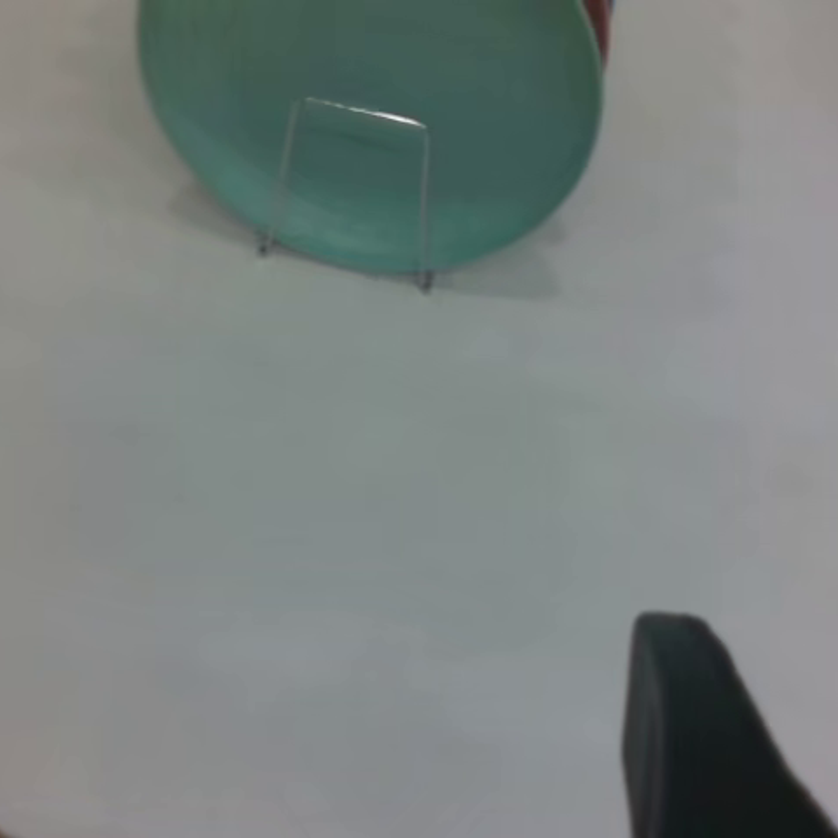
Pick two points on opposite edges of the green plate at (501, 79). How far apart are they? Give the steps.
Physical span ~ 20.6 cm
Opposite edges: (170, 136), (594, 136)
Span in the image = 594 - 170 = 424 px
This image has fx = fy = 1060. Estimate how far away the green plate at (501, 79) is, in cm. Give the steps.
Distance from the camera = focal length * physical span / span in the image = 1060 * 20.6 / 424 = 51.5 cm
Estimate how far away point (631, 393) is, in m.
0.52
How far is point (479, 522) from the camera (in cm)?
47.5
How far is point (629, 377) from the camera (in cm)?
52.2
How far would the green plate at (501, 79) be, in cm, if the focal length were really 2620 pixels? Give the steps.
Distance from the camera = focal length * physical span / span in the image = 2620 * 20.6 / 424 = 127.3 cm
